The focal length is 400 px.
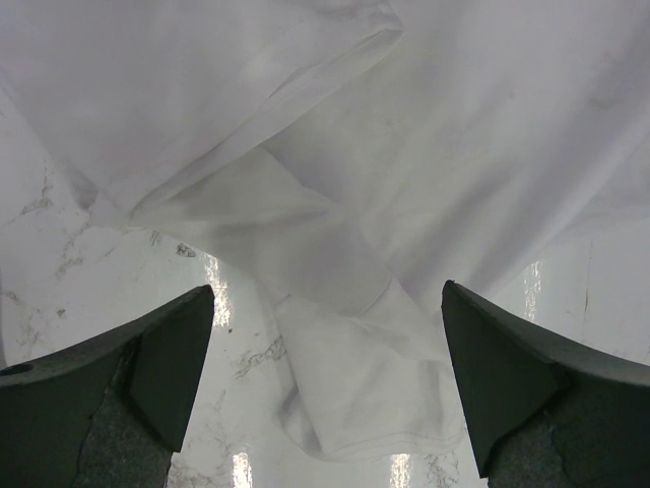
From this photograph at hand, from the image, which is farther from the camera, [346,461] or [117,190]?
[346,461]

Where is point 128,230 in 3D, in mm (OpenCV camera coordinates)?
(-106, -8, 208)

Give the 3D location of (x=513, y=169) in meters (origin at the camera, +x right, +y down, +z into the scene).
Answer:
(0.103, -0.043, 0.223)

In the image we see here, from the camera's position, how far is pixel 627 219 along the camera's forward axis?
23.7 cm

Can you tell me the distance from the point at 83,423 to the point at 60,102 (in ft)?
0.591

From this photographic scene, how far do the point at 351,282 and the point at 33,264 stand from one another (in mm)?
169

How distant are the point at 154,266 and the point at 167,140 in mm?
67

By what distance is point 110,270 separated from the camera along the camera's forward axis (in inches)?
8.31

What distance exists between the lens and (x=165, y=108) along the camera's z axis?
19.8 cm

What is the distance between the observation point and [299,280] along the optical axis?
0.732 feet

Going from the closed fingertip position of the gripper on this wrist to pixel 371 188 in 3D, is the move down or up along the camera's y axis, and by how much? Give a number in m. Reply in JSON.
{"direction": "up", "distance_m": 0.050}

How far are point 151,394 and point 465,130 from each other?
0.194 meters

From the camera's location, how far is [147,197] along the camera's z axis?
159mm

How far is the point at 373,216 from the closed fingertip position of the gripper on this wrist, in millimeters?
83

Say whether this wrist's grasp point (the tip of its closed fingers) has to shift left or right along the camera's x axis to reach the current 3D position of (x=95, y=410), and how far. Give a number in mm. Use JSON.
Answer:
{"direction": "left", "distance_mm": 44}

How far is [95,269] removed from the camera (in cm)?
21.0

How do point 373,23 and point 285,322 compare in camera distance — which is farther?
point 285,322

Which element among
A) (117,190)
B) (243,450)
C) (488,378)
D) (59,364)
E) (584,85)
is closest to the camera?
(59,364)

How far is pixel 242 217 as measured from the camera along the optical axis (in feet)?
0.697

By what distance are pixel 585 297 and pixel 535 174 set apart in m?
0.086

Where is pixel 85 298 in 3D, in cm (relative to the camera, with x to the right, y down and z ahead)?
(-13.2, 2.8, 21.2)

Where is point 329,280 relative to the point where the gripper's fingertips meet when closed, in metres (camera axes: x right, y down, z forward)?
(0.001, 0.001, 0.075)

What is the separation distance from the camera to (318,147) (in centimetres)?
21.0

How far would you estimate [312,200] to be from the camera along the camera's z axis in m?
0.215

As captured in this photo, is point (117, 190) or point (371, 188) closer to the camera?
point (117, 190)

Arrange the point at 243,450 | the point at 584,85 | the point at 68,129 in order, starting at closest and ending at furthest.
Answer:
1. the point at 68,129
2. the point at 584,85
3. the point at 243,450

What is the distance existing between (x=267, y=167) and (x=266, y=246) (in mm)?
42
